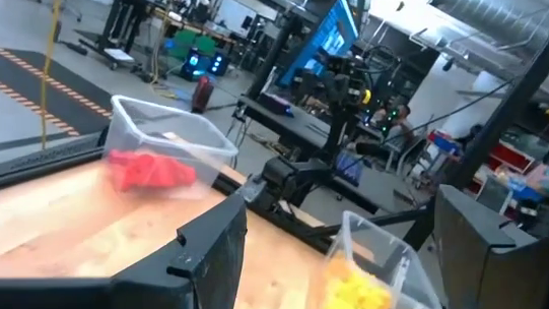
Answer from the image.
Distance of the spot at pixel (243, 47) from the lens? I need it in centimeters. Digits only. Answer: 487.9
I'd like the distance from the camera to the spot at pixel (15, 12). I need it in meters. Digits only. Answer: 3.845
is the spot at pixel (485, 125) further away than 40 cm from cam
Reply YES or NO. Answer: YES.
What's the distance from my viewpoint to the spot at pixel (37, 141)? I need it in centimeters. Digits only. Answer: 211.3
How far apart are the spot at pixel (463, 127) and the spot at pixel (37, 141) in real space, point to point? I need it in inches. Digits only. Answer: 196.8
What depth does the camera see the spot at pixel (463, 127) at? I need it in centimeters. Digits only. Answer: 470.6
